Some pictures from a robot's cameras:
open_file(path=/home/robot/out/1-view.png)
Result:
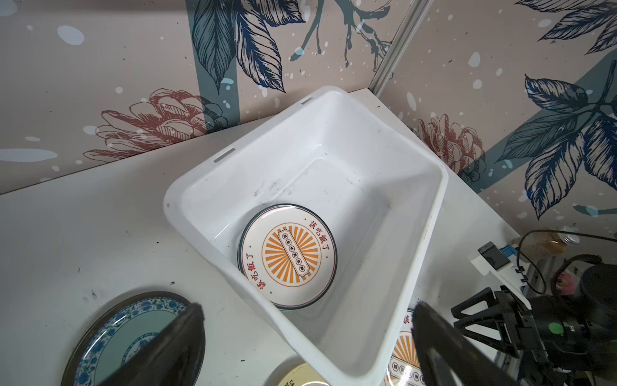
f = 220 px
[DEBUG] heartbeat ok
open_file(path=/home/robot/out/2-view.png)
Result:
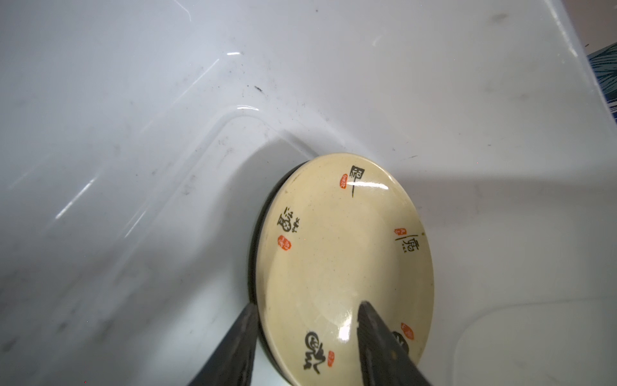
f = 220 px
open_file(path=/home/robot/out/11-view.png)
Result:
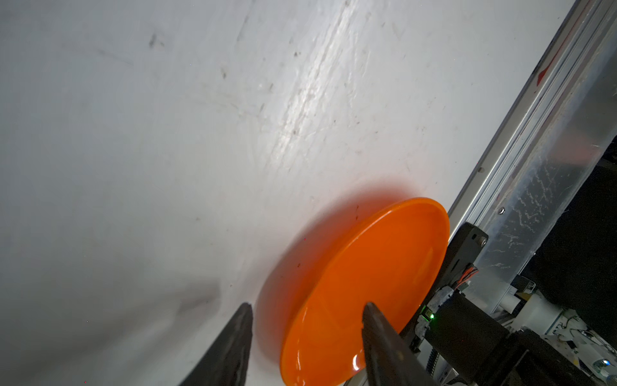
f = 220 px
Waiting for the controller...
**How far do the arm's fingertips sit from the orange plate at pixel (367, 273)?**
I estimate 7.6 centimeters.

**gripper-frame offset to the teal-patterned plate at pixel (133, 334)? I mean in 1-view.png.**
Should be 23.6 centimeters left, 21.3 centimeters down and 12.3 centimeters forward.

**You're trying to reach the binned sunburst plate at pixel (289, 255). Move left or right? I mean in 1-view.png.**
Left for the binned sunburst plate at pixel (289, 255).

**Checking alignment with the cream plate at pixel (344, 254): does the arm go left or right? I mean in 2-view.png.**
From what I can see, right.

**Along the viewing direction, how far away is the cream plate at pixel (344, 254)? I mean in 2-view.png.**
I'd say 16.5 centimeters.

